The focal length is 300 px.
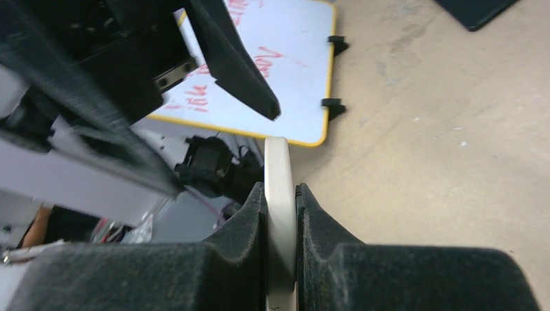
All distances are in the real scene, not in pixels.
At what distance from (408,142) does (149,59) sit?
0.30 meters

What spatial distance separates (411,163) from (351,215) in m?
0.10

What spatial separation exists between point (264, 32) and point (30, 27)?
1.491ft

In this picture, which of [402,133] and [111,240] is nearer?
[402,133]

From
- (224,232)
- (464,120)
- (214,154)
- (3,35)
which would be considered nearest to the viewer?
(224,232)

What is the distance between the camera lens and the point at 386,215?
0.35 metres

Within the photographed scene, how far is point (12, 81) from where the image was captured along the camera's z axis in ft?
1.08

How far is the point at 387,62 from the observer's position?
45.7 centimetres

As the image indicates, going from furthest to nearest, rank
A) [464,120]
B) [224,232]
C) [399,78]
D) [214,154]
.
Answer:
[214,154]
[399,78]
[464,120]
[224,232]

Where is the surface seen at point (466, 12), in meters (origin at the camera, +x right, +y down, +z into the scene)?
(0.246, -0.184, 0.378)

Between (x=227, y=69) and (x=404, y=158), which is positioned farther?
(x=404, y=158)

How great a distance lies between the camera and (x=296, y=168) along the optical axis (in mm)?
514

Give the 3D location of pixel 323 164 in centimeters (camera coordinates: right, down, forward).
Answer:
(7.5, 1.4, 46.8)

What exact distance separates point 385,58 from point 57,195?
97.0 cm

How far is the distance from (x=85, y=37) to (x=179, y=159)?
0.32 metres

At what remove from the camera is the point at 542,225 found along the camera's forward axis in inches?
9.30

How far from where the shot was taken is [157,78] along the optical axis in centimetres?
20.6

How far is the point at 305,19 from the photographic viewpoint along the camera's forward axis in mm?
580

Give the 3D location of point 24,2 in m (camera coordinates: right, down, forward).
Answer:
(-0.109, -0.066, 0.135)

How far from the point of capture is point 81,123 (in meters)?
0.17

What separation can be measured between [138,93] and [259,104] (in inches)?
3.21

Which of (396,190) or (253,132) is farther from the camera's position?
(253,132)

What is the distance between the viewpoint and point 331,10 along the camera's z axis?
60.4 centimetres
